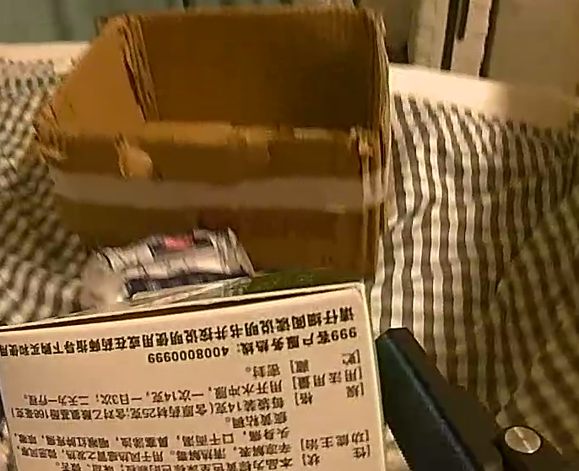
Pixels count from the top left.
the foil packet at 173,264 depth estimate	35.7 cm
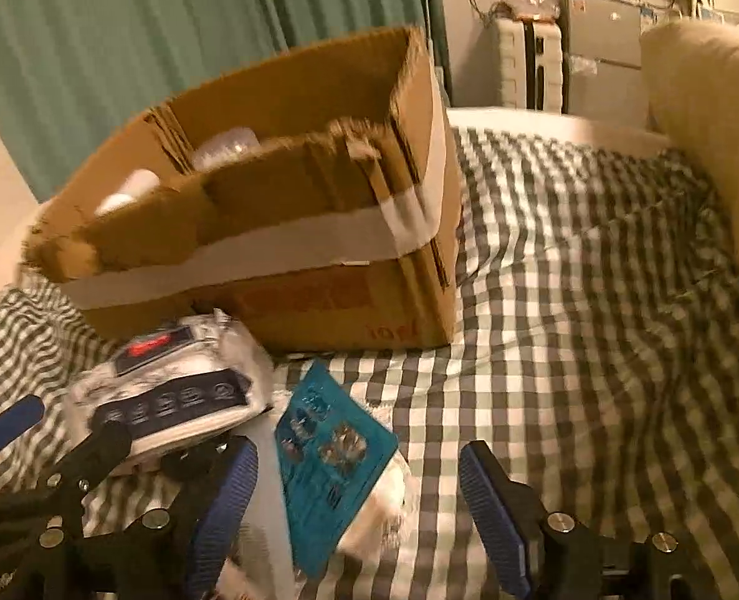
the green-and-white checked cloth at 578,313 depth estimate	22.2 cm
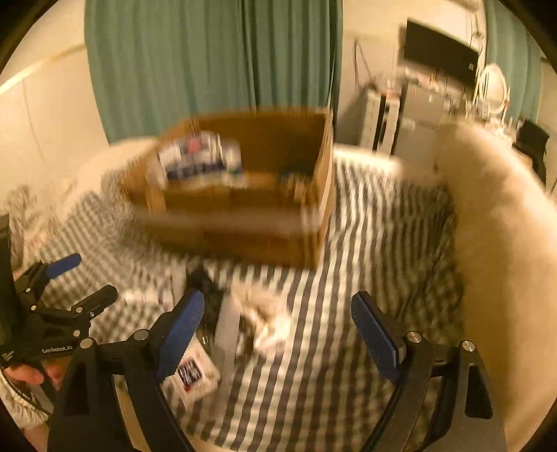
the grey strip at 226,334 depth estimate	21.5 cm
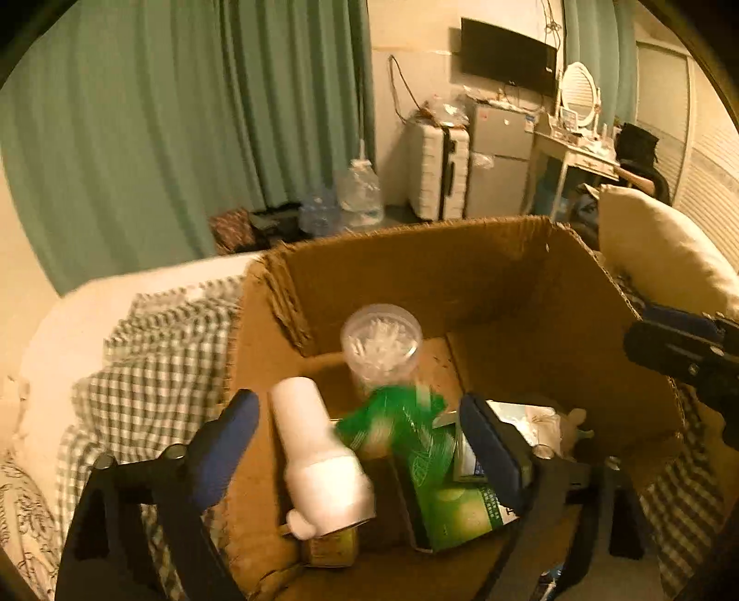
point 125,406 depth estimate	24.3 cm
